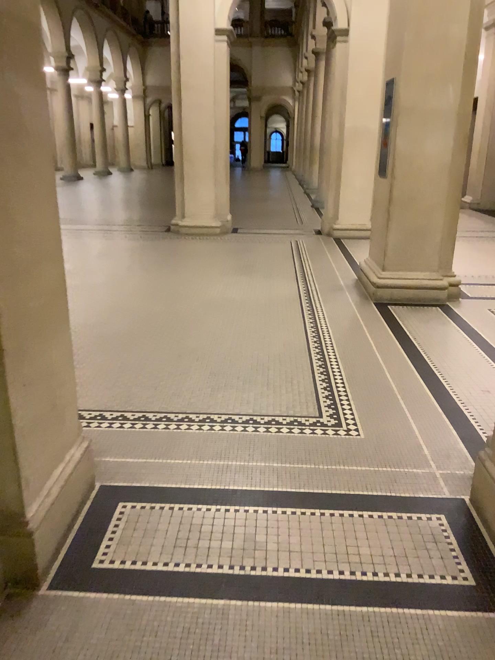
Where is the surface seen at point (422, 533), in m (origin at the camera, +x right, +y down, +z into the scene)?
(0.70, 0.84, 2.17)

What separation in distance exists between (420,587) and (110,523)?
1.20 metres

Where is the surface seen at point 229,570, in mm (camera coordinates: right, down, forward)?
(-62, 895, 1983)

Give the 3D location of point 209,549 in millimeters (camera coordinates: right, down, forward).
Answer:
(-143, 863, 2086)

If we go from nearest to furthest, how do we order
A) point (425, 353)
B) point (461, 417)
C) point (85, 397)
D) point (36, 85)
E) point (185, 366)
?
point (36, 85), point (461, 417), point (85, 397), point (185, 366), point (425, 353)

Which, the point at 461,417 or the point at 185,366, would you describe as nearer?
the point at 461,417

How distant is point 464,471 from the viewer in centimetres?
257

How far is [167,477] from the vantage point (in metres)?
2.53

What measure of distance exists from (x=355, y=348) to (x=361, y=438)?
1.32m

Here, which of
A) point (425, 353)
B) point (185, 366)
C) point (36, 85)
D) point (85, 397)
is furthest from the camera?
point (425, 353)

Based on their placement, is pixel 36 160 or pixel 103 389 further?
pixel 103 389

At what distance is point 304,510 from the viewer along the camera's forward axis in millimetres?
2307

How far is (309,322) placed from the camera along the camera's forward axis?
4.66 m

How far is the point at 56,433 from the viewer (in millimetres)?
2115

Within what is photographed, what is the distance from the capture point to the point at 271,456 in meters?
2.71

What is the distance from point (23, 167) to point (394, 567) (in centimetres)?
189

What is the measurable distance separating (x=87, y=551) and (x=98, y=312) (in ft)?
10.1

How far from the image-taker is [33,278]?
185 cm

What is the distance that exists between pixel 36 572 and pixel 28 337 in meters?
0.81

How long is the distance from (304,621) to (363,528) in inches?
20.9

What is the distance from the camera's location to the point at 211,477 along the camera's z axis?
2535mm

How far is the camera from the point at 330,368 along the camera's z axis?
3.76 meters

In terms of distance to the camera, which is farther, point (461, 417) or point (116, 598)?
point (461, 417)
